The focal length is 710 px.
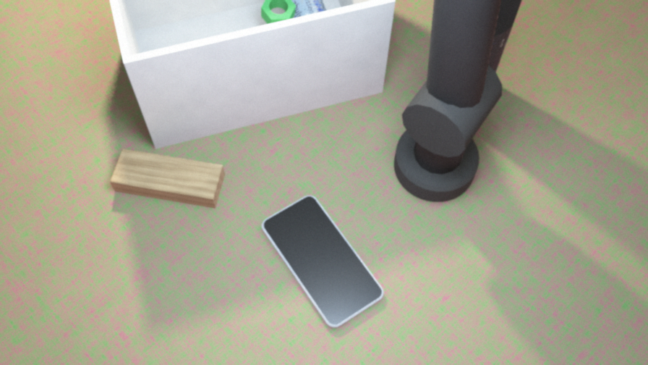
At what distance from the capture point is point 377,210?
85.2 centimetres

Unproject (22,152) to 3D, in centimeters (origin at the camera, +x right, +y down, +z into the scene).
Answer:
(-37.5, -3.7, 88.5)

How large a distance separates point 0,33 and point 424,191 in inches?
24.21

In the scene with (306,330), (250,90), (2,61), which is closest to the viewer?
(306,330)

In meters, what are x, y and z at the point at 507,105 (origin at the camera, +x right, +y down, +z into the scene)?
(0.238, -0.100, 0.928)

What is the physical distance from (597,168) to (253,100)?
0.433m

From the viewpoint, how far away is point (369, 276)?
803 millimetres

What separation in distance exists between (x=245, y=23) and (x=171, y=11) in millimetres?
100

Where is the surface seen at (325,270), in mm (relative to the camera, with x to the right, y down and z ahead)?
(2, 99, 806)

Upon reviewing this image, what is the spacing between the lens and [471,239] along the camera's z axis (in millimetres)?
835

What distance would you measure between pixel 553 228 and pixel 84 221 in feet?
1.816

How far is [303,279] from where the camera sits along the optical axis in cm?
80.1

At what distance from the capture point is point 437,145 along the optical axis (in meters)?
0.761

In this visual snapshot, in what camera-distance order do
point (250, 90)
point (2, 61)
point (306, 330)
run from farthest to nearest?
point (2, 61) > point (250, 90) > point (306, 330)

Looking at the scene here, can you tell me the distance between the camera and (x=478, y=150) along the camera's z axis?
0.894m

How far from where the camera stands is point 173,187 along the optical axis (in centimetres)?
83.5

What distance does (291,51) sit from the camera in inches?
31.79

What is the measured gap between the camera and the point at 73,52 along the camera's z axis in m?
0.961

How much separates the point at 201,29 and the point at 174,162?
0.226 metres

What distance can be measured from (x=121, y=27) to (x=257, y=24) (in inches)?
10.19

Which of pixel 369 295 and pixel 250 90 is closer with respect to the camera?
pixel 369 295
